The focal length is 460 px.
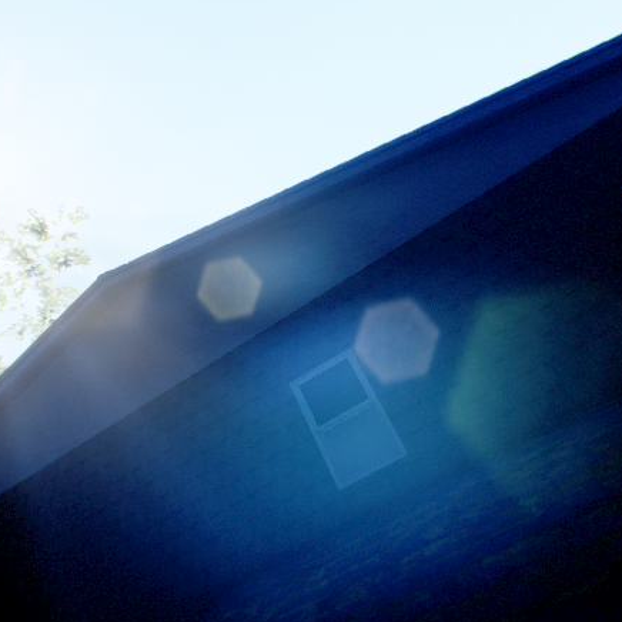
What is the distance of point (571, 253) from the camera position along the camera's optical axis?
19.0ft

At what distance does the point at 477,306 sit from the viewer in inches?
237

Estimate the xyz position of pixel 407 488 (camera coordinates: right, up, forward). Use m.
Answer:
(1.21, -2.23, 5.77)

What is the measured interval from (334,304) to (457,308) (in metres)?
1.71

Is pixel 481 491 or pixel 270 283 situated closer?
pixel 481 491

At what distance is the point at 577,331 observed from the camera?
5.56 m

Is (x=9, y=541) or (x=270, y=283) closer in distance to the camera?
(x=270, y=283)

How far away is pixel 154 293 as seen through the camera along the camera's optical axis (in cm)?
789

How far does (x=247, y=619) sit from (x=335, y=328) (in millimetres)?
3643

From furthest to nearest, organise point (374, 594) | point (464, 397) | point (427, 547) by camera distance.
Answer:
point (464, 397)
point (427, 547)
point (374, 594)

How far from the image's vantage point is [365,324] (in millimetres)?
6468

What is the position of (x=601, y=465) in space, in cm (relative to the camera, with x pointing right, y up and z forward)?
(238, -126, 380)

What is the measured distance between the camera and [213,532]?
6.49m

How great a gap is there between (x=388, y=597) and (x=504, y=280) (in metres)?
4.04

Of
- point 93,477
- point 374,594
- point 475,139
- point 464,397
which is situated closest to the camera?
point 374,594

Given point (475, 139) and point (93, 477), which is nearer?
point (475, 139)

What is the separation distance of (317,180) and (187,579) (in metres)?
6.01

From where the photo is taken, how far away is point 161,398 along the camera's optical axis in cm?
732

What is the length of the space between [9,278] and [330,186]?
2149 cm

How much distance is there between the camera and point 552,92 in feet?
20.3

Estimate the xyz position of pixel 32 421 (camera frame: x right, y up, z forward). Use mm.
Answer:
(-5042, -1991, 8142)

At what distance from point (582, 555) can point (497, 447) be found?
112 inches

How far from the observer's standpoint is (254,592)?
549cm
